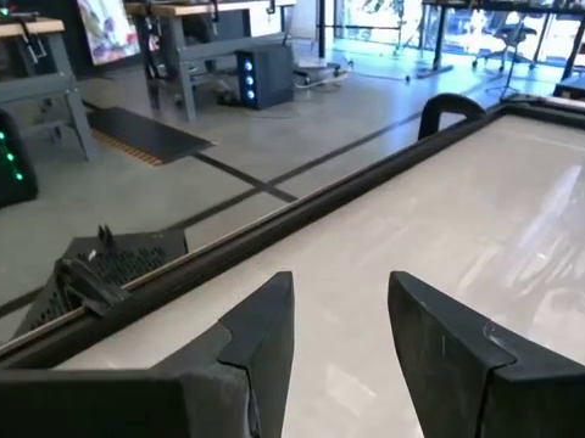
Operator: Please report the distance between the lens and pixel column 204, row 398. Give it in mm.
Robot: I'd say 41 millimetres.
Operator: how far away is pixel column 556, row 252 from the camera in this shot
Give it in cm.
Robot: Somewhere near 35.0 centimetres.
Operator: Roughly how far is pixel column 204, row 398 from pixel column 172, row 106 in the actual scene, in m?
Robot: Close to 3.864 metres.
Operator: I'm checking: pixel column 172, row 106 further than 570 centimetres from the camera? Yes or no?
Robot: no
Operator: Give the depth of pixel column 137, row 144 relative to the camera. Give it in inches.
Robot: It's 113.2 inches away.
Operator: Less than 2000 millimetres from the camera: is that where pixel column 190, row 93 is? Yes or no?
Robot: no
